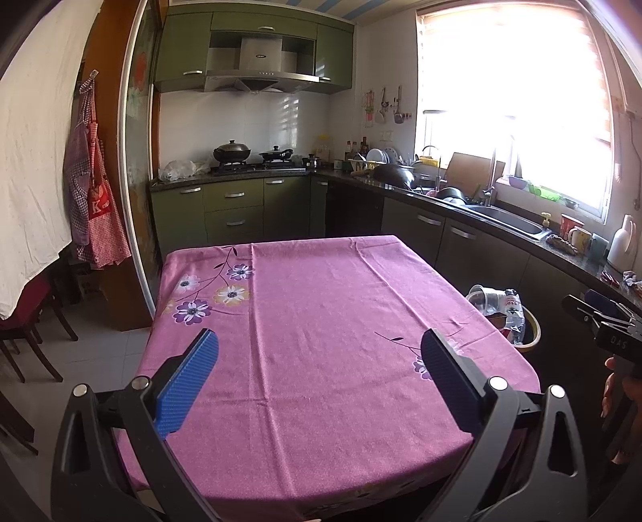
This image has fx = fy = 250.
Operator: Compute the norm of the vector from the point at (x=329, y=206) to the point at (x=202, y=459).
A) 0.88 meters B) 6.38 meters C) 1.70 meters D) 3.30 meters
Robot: C
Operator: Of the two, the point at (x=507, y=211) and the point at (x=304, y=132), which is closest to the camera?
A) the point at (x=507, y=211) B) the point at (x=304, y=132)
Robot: A
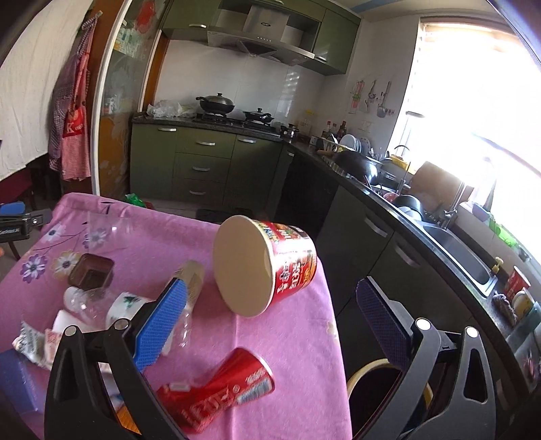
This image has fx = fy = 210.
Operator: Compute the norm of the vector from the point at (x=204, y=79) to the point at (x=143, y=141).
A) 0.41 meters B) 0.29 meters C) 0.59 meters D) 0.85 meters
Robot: D
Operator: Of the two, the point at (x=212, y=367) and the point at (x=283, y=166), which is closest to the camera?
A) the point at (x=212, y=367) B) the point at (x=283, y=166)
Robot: A
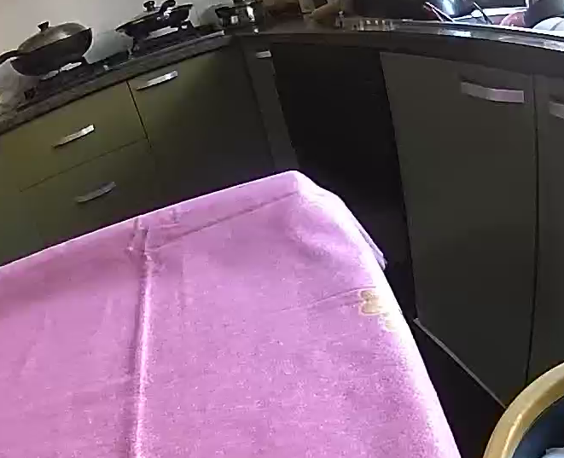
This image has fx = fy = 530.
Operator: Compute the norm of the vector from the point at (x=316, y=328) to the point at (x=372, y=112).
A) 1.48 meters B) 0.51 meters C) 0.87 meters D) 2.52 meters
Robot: C
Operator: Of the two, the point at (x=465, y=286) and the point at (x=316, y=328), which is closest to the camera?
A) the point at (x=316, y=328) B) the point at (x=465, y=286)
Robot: A
